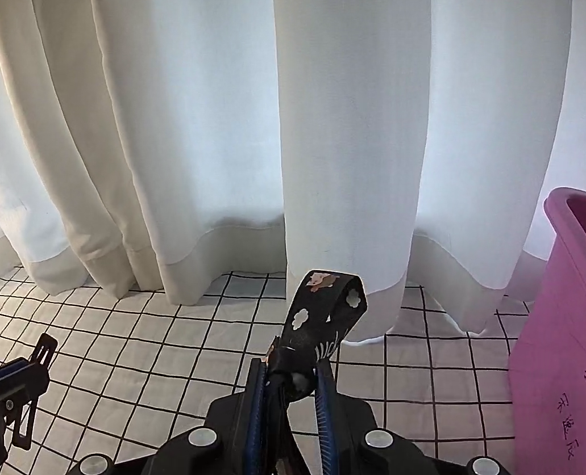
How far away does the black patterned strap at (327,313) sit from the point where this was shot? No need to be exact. 5 inches
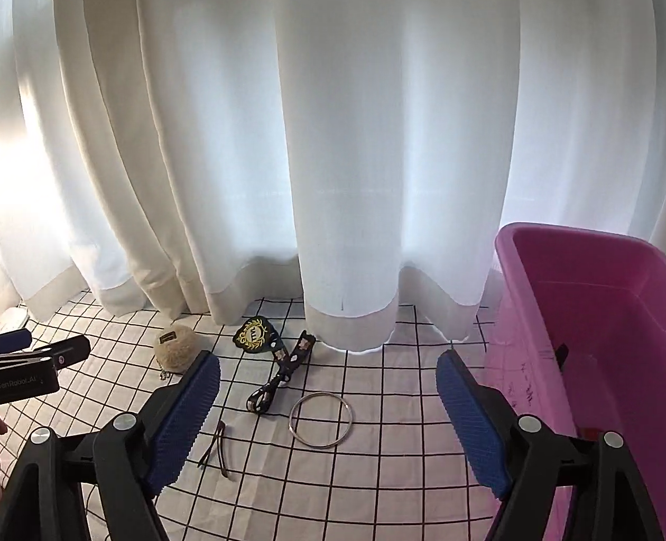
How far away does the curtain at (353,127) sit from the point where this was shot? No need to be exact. 10 inches
